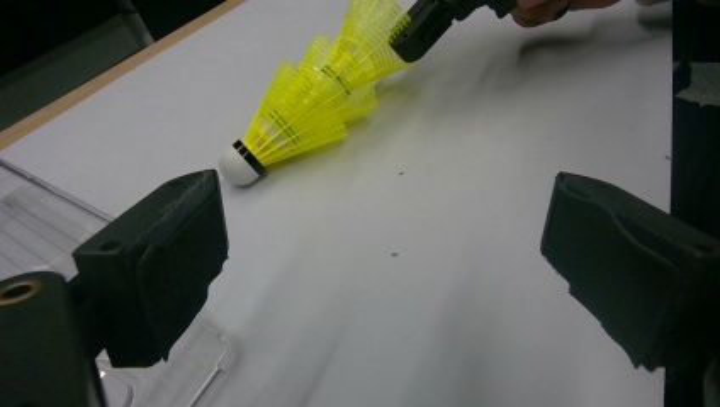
What's nearer the camera in this picture, point [644, 248] or point [566, 21]? point [644, 248]
What's nearer the camera in this picture, point [235, 61] or point [576, 229]? point [576, 229]
What's nearer the camera in this picture, point [167, 331] or point [437, 329]? point [167, 331]
Depth estimate for point [627, 263], please. Answer in metres. Number only. 0.069
